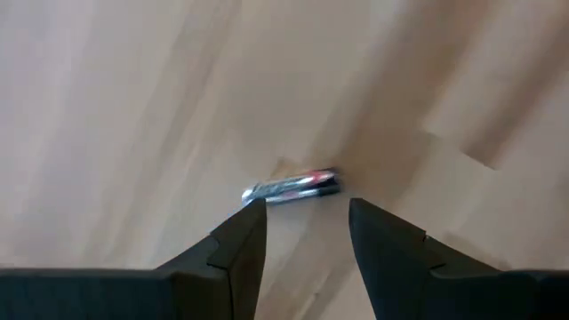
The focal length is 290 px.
In this photo, of the spot at (128, 230) and the spot at (450, 37), the one closer to the camera is the spot at (450, 37).
The spot at (224, 224) lies at roughly 8 cm from the camera.
The photo places the spot at (154, 142) at a depth of 16 cm.
